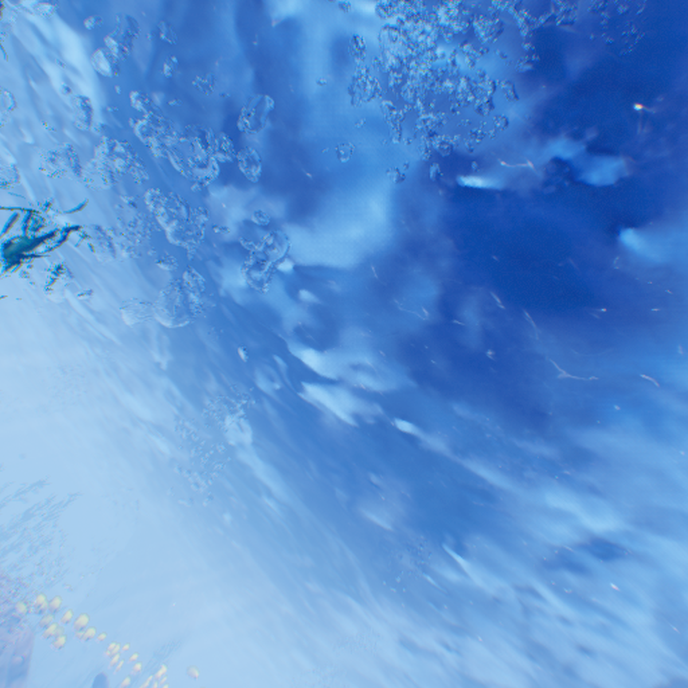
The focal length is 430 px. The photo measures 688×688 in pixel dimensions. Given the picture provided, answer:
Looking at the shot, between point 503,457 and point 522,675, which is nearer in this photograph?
point 503,457

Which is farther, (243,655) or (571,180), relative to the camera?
(243,655)

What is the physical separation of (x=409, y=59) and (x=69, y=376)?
38034mm

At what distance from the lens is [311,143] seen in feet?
28.8

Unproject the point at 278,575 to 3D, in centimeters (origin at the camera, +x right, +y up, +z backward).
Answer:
(-389, -1418, -2780)

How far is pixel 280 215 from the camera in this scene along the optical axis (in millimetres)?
10562

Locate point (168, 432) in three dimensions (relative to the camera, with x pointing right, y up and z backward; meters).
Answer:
(-10.25, -5.10, -26.59)

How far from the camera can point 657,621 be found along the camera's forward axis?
9686 millimetres

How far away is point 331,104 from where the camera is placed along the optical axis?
7.99m

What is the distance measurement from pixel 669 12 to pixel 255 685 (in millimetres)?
82882

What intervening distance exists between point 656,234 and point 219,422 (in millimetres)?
18620

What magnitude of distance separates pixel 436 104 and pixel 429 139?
0.56 meters

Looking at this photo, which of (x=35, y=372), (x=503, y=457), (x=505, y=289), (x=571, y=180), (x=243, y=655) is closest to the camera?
(x=571, y=180)

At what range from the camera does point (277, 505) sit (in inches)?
845

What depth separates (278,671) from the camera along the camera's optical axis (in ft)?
153

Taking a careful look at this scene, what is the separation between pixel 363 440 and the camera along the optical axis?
1353cm

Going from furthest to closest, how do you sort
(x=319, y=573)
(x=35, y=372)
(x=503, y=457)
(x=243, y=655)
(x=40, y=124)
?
(x=243, y=655) → (x=35, y=372) → (x=319, y=573) → (x=40, y=124) → (x=503, y=457)

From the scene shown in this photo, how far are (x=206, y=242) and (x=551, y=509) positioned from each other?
11.9 meters

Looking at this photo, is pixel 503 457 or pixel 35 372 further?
pixel 35 372

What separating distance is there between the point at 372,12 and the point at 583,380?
287 inches

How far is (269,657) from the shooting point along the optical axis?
4599cm

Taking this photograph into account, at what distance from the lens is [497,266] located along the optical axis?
7.58 metres

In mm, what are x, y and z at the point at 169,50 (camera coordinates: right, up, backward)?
(-4045, 6896, -9969)
